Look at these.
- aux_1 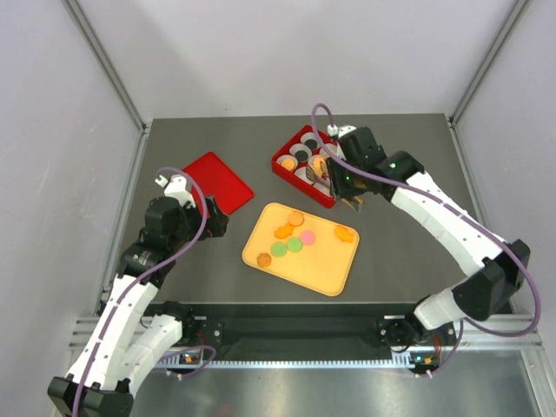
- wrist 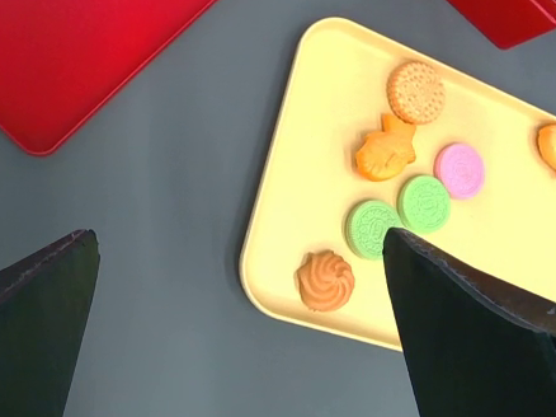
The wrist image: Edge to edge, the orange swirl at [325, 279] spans 41mm.
